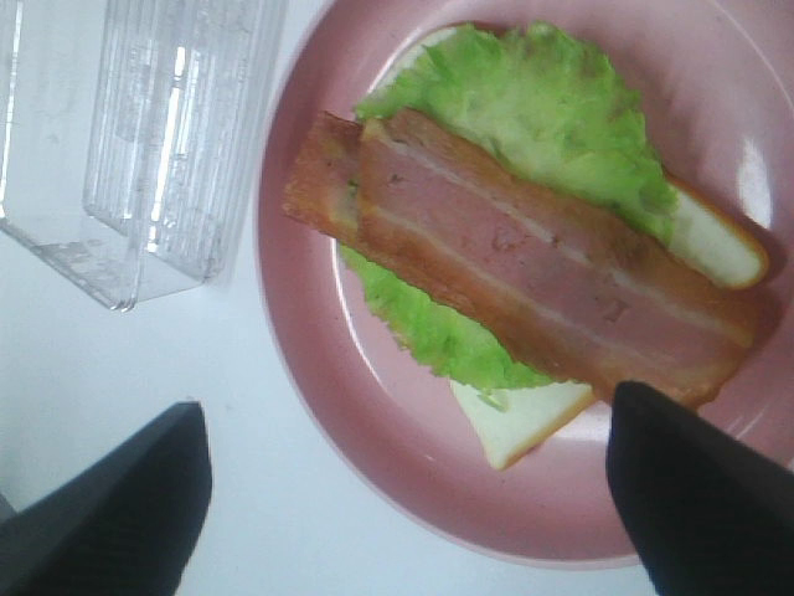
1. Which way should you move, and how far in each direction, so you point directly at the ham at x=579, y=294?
Right: 53 millimetres; up: 4 millimetres.
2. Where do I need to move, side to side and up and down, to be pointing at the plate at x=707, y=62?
Right: 89 millimetres; up: 65 millimetres.
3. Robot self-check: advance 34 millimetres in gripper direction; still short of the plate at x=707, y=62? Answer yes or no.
Yes.
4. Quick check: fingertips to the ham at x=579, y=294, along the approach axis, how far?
62 millimetres.
